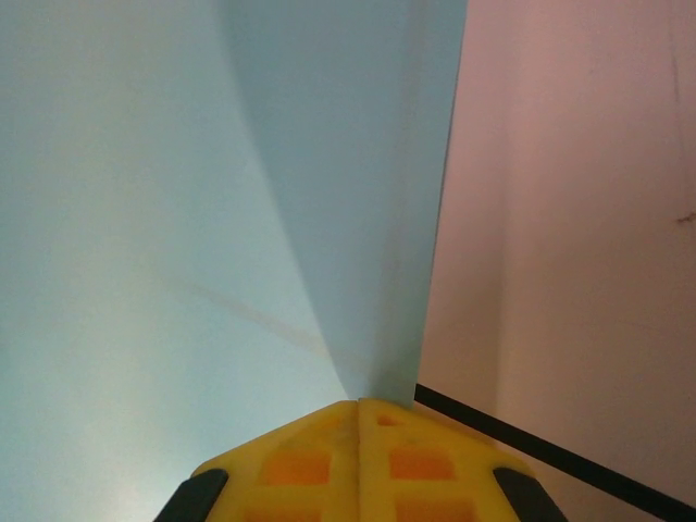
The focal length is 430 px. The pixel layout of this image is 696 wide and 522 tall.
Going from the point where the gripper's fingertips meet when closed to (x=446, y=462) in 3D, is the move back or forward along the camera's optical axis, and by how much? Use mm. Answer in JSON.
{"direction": "back", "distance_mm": 25}

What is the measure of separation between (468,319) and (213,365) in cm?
8.9

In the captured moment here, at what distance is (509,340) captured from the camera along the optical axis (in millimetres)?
73

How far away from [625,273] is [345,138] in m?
0.06

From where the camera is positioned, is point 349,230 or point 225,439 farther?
point 225,439

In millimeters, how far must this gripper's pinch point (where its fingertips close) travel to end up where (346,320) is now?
23

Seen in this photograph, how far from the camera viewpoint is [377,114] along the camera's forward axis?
0.08 meters

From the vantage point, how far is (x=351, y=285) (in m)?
0.09

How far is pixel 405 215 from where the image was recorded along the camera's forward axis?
82mm

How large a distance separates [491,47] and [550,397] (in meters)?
0.06

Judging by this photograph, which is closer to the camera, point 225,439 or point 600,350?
point 600,350

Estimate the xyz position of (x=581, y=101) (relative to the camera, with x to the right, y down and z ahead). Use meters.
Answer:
(0.033, -0.023, 0.061)

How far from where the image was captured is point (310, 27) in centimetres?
9.1

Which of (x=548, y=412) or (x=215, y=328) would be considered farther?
(x=215, y=328)

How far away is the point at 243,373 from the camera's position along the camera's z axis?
0.13m

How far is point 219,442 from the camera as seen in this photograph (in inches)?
5.54

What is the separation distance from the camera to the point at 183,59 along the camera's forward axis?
0.403 ft

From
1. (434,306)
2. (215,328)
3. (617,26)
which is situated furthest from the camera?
(215,328)

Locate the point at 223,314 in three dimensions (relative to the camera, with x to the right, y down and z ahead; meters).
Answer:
(-0.037, 0.015, 0.128)

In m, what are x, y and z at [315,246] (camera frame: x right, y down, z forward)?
(-0.007, -0.004, 0.099)

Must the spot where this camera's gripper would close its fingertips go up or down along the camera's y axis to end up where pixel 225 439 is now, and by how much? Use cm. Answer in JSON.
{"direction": "down", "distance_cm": 2.2}

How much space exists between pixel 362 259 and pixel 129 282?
11.7 cm

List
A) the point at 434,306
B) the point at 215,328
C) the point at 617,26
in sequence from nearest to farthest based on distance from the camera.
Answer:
the point at 617,26 < the point at 434,306 < the point at 215,328

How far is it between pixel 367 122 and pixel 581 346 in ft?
0.18

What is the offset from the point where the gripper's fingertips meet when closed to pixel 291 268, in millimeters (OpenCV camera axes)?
(-16, -34, 12)

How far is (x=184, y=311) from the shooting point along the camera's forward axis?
0.470 ft

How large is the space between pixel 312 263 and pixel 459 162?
0.138ft
